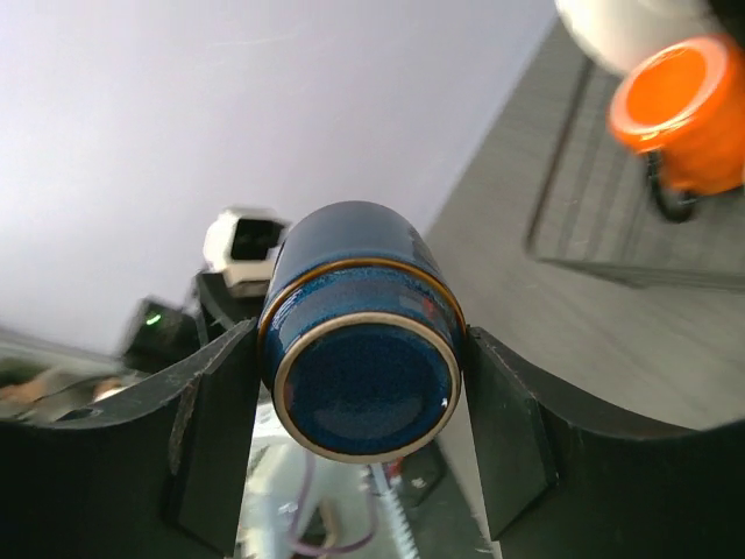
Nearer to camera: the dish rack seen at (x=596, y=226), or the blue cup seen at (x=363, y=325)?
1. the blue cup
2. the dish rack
1. the blue cup
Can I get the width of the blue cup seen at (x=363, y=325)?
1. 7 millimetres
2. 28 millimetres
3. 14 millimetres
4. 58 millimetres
4. 58 millimetres
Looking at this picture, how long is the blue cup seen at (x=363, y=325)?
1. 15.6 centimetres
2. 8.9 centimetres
2. 8.9 centimetres
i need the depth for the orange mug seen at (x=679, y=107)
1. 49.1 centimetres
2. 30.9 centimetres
2. 30.9 centimetres
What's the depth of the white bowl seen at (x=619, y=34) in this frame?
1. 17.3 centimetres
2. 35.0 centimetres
2. 35.0 centimetres
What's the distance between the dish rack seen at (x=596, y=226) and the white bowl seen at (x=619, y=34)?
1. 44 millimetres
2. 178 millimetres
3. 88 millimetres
2. 178 millimetres
